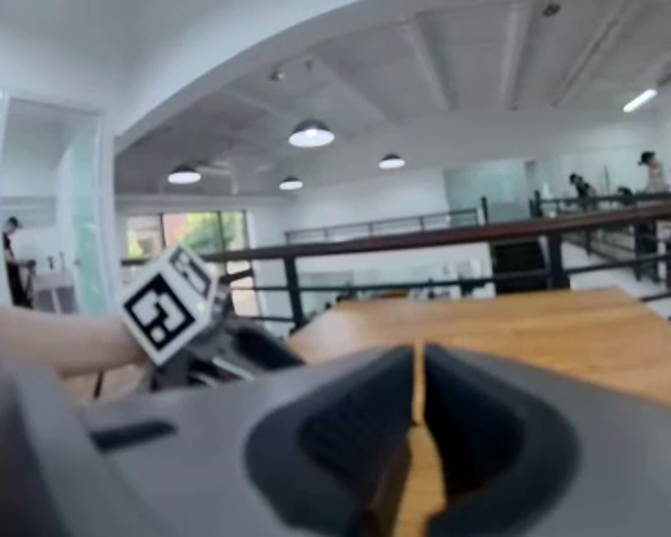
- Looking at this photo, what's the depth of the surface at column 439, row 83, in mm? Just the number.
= 3968
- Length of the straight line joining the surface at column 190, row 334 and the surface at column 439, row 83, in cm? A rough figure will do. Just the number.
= 541
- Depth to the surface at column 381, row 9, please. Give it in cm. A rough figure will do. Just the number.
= 96
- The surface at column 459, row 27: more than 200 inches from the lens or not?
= nope
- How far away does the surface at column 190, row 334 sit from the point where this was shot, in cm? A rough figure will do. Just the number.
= 23
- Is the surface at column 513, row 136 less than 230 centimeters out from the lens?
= nope
